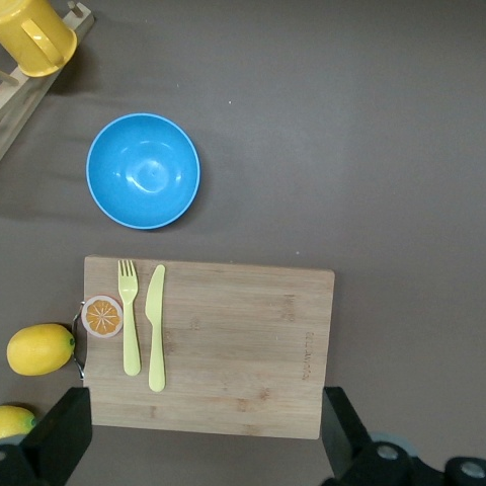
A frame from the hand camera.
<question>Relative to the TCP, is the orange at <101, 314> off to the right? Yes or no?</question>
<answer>no</answer>
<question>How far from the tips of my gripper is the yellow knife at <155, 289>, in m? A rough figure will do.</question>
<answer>0.37 metres</answer>
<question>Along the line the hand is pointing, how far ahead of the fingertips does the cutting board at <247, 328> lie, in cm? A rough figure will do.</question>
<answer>36 centimetres</answer>
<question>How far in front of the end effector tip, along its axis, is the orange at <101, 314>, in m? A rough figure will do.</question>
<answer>0.36 metres</answer>
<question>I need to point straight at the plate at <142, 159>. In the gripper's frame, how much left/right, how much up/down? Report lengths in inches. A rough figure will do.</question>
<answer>left: 4 inches, up: 6 inches</answer>
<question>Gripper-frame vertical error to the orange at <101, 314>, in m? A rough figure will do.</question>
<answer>down: 0.06 metres</answer>
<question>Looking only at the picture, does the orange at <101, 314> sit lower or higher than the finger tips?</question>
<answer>higher</answer>
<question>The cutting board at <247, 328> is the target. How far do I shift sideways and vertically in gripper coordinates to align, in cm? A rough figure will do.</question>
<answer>right: 3 centimetres, down: 8 centimetres</answer>
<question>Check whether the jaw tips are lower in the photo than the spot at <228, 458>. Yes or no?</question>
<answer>no</answer>
